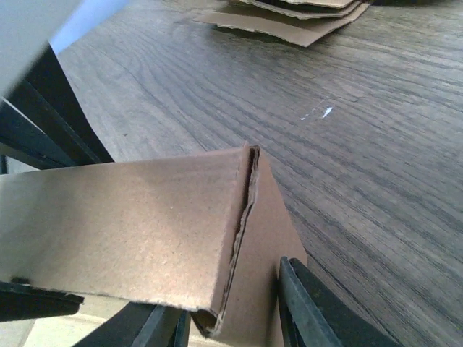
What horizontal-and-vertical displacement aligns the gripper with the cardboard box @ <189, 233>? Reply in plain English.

The gripper is lined up with the cardboard box @ <189, 233> once it moves 1.1 centimetres left and 2.9 centimetres up.

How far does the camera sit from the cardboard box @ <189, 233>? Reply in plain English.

From where the picture was taken, the cardboard box @ <189, 233> is about 6.9 centimetres away.

